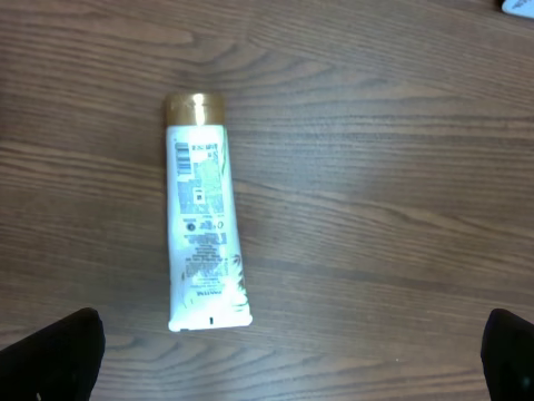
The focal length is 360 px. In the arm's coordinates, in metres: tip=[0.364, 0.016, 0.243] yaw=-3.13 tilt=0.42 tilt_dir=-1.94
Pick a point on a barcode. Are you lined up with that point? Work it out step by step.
Barcode: at (181, 146)
Spot straight below the gripper: (241, 218)
Error right in the image: about -0.050 m
Error up in the image: about 0.064 m
Image right, in the arm's axes = (cos(yaw), sin(yaw)) = (cos(-3.13), sin(-3.13)) = (-1.000, -0.012)
Image up, in the arm's axes = (-sin(yaw), cos(yaw)) = (0.012, -1.000)
Move = error right * image right + error up * image up = -0.050 * (-1.000, -0.012) + 0.064 * (0.012, -1.000) = (0.051, -0.063) m
New position = tip + move = (0.364, 0.016) + (0.051, -0.063) = (0.415, -0.047) m
Distance to move = sqrt(0.051^2 + (-0.063)^2) = 0.081 m
Lined up (within 0.02 m)? 0.081 >= 0.02, so no
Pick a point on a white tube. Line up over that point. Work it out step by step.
White tube: at (209, 296)
Spot straight below the gripper: (241, 218)
Error right in the image: about -0.030 m
Error up in the image: about -0.068 m
Image right, in the arm's axes = (cos(yaw), sin(yaw)) = (cos(-3.13), sin(-3.13)) = (-1.000, -0.012)
Image up, in the arm's axes = (-sin(yaw), cos(yaw)) = (0.012, -1.000)
Move = error right * image right + error up * image up = -0.030 * (-1.000, -0.012) + (-0.068) * (0.012, -1.000) = (0.029, 0.068) m
New position = tip + move = (0.364, 0.016) + (0.029, 0.068) = (0.393, 0.084) m
Distance to move = sqrt(0.029^2 + 0.068^2) = 0.074 m
Already lined up (within 0.02 m)? 0.074 >= 0.02, so no
